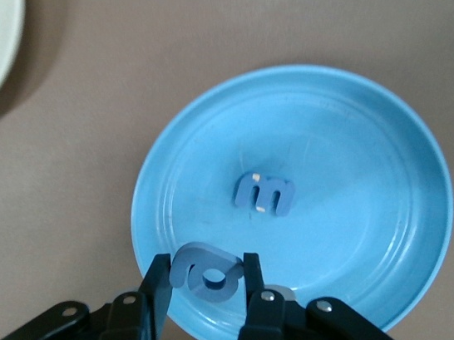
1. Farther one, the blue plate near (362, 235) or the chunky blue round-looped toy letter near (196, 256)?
the blue plate
